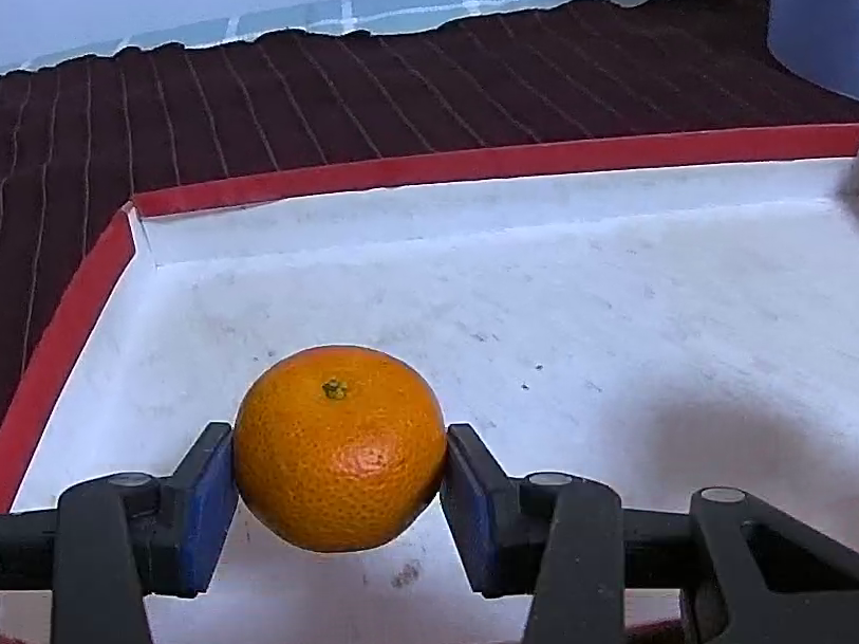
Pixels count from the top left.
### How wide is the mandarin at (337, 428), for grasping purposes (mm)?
~38 millimetres.

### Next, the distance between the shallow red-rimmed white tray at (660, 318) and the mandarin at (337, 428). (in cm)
~16.5 centimetres.

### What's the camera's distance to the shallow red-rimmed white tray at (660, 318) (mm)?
~257 millimetres.

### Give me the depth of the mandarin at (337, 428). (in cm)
~13.4 centimetres.

